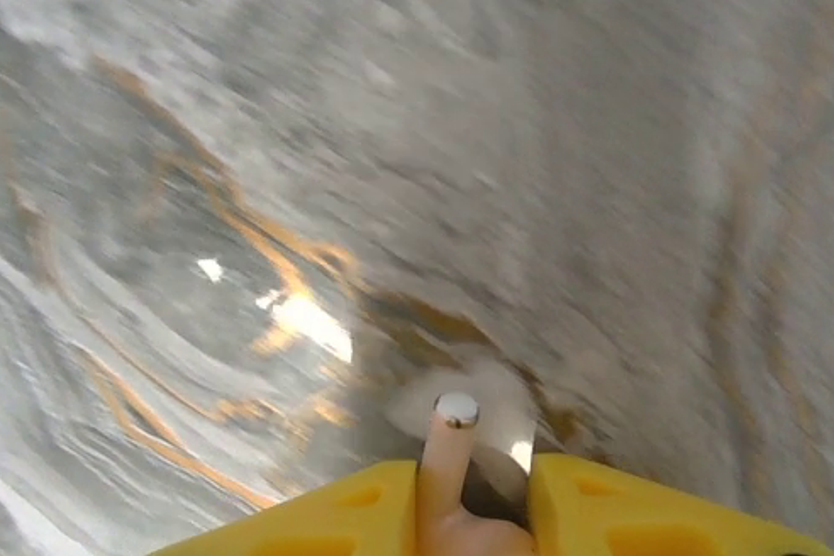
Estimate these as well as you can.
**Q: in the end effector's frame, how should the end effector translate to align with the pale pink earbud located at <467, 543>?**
0.2 centimeters left and 0.2 centimeters down

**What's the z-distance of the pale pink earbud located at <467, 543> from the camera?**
8.8 centimeters

